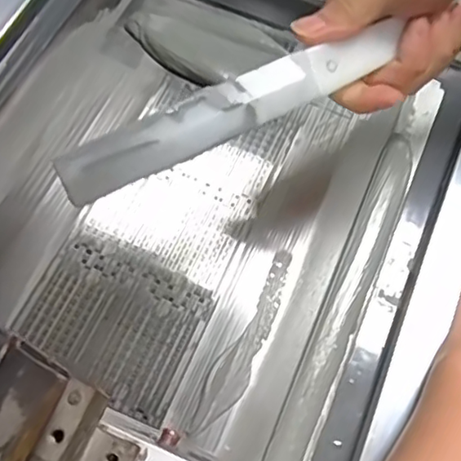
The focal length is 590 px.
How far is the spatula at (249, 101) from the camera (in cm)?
28.9
